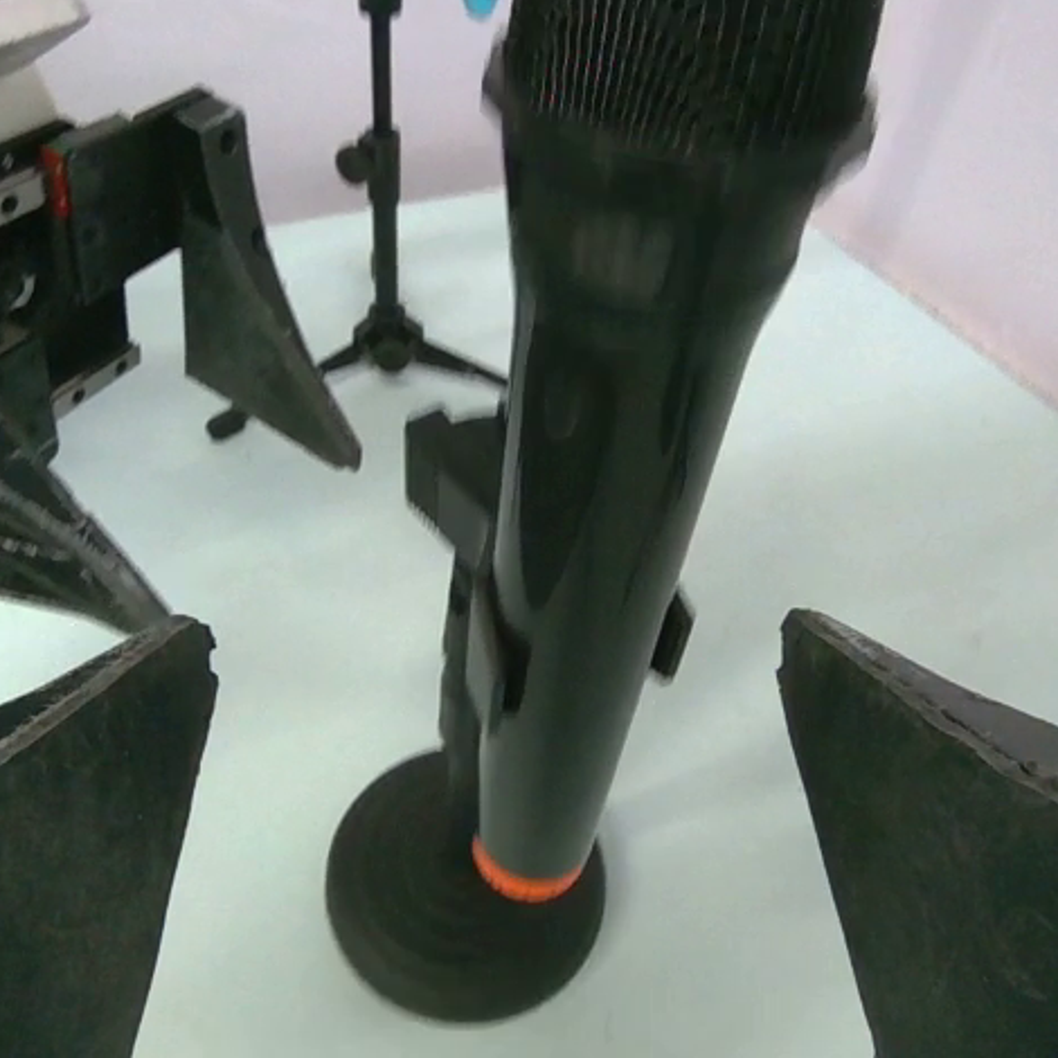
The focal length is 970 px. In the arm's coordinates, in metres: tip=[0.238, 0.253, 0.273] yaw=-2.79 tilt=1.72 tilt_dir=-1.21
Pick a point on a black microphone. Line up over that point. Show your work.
Black microphone: pixel (671, 84)
Spot straight below the gripper: below the picture
Offset right in the picture ≈ 0.015 m
Offset up in the picture ≈ 0.013 m
Picture right, in the arm's axes = (cos(yaw), sin(yaw)) = (cos(-2.79), sin(-2.79)) = (-0.939, -0.344)
Picture up, in the arm's axes = (-sin(yaw), cos(yaw)) = (0.344, -0.939)
Move = offset right × picture right + offset up × picture up = 0.015 × (-0.939, -0.344) + 0.013 × (0.344, -0.939) = (-0.010, -0.017) m
Target = tip + move = (0.238, 0.253) + (-0.010, -0.017) = (0.228, 0.236) m
Distance to move = √((-0.010)² + (-0.017)²) = 0.01972 m
Lined up before moving (within 0.02 m)? 0.01972 < 0.02, so yes
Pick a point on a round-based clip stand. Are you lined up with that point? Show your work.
Round-based clip stand: pixel (467, 955)
Spot straight below the gripper: below the picture
Offset right in the picture ≈ 0.005 m
Offset up in the picture ≈ 0.056 m
Picture right, in the arm's axes = (cos(yaw), sin(yaw)) = (cos(-2.79), sin(-2.79)) = (-0.939, -0.344)
Picture up, in the arm's axes = (-sin(yaw), cos(yaw)) = (0.344, -0.939)
Move = offset right × picture right + offset up × picture up = 0.005 × (-0.939, -0.344) + 0.056 × (0.344, -0.939) = (0.015, -0.054) m
Target = tip + move = (0.238, 0.253) + (0.015, -0.054) = (0.253, 0.199) m
Distance to move = √(0.015² + (-0.054)²) = 0.056 m
Lined up (within 0.02 m)? 0.056 ≥ 0.02, so no
